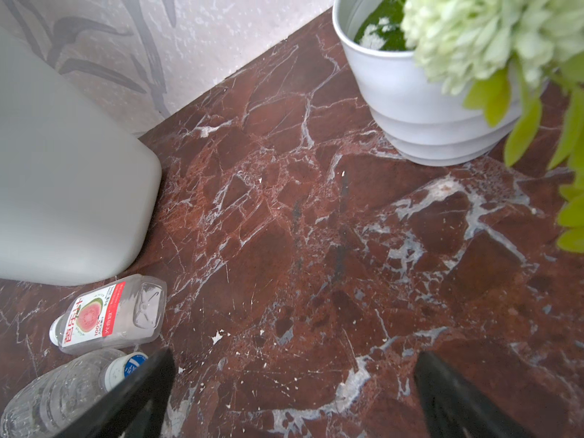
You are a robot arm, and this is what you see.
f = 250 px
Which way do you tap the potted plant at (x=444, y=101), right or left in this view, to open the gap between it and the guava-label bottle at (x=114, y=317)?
right

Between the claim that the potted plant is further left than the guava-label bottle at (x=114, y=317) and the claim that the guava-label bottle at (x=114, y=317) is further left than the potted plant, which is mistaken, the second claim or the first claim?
the first claim

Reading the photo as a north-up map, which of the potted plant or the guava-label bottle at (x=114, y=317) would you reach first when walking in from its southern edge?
the guava-label bottle

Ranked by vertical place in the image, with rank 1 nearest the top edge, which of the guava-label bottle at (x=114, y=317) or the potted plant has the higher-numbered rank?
the guava-label bottle

